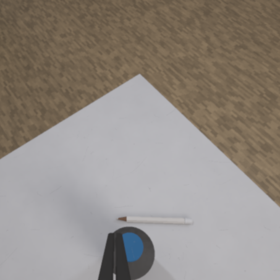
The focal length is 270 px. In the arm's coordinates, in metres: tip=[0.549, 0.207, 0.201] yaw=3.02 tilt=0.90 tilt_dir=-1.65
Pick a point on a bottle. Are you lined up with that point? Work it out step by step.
Bottle: at (136, 251)
Going straight down, the gripper lands at: (122, 261)
Offset right in the picture ≈ 0.015 m
Offset up in the picture ≈ 0.009 m
Picture right, in the arm's axes = (cos(yaw), sin(yaw)) = (cos(3.02), sin(3.02)) = (-0.993, 0.121)
Picture up, in the arm's axes = (-sin(yaw), cos(yaw)) = (-0.121, -0.993)
Move = offset right × picture right + offset up × picture up = 0.015 × (-0.993, 0.121) + 0.009 × (-0.121, -0.993) = (-0.016, -0.007) m
Target = tip + move = (0.549, 0.207) + (-0.016, -0.007) = (0.533, 0.200) m
Distance to move = √((-0.016)² + (-0.007)²) = 0.017 m
Lined up (within 0.02 m)? 0.017 < 0.02, so yes
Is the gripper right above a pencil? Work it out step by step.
Pencil: at (156, 219)
Going straight down, the gripper lands at: (122, 261)
Offset right in the picture ≈ 0.059 m
Offset up in the picture ≈ 0.082 m
Picture right, in the arm's axes = (cos(yaw), sin(yaw)) = (cos(3.02), sin(3.02)) = (-0.993, 0.121)
Picture up, in the arm's axes = (-sin(yaw), cos(yaw)) = (-0.121, -0.993)
Move = offset right × picture right + offset up × picture up = 0.059 × (-0.993, 0.121) + 0.082 × (-0.121, -0.993) = (-0.069, -0.074) m
Target = tip + move = (0.549, 0.207) + (-0.069, -0.074) = (0.480, 0.133) m
Distance to move = √((-0.069)² + (-0.074)²) = 0.101 m
Lined up (within 0.02 m)? 0.101 ≥ 0.02, so no
